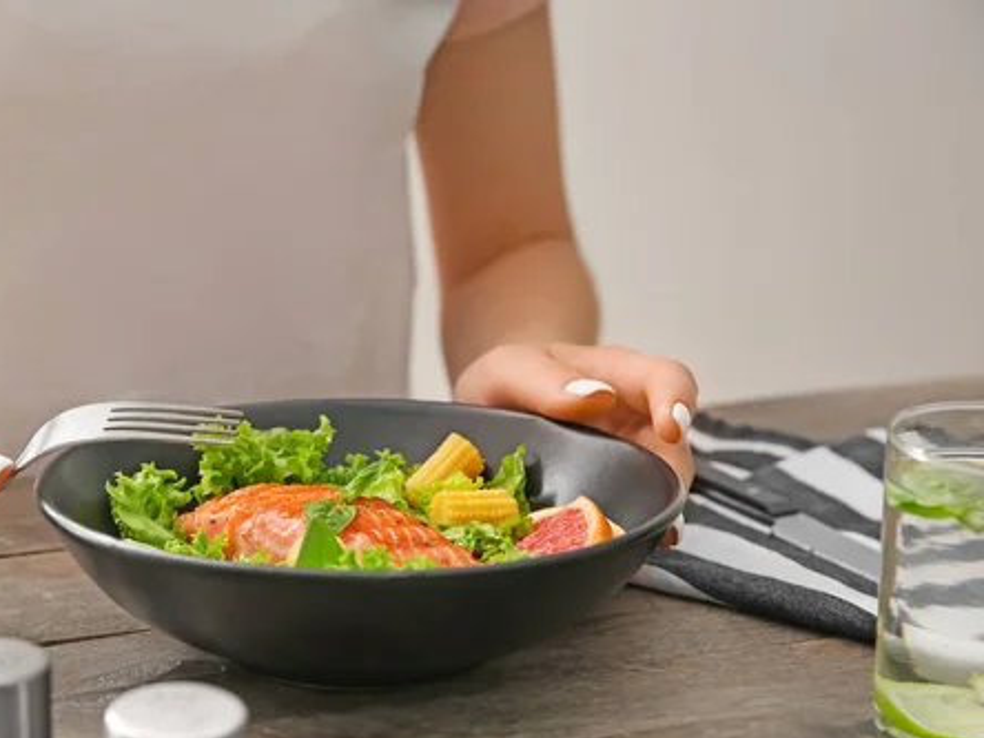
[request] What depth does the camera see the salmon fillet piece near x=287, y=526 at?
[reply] 32.5 inches
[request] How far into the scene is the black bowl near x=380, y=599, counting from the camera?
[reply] 29.0 inches
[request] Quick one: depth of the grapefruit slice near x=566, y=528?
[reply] 33.2 inches
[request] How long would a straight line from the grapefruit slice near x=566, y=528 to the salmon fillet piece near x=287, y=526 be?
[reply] 3.9 inches
